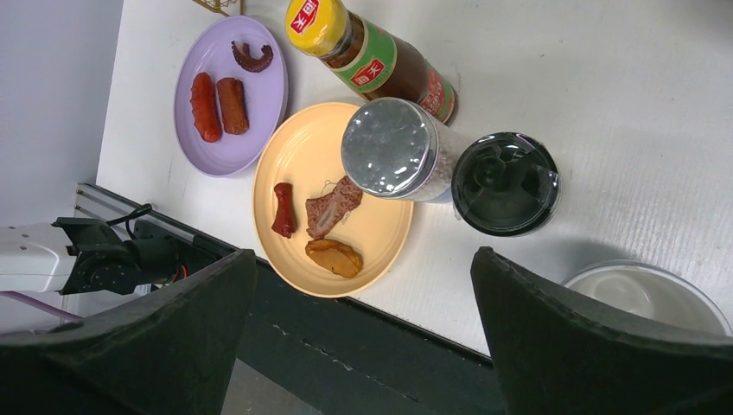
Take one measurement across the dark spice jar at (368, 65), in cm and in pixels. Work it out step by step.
True size ≈ 4.0 cm
Endpoints: (353, 90), (388, 33)
Size in pixels = √((388 - 353)² + (90 - 33)²) = 67 px
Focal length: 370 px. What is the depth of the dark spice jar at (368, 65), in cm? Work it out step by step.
Depth = focal length · true size / size in pixels = 370 · 4.0 / 67 = 22.1 cm
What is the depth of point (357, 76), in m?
0.225
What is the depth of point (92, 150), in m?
0.681
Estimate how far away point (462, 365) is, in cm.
34.0
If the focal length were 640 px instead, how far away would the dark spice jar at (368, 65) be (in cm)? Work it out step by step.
Depth = focal length · true size / size in pixels = 640 · 4.0 / 67 = 38.2 cm
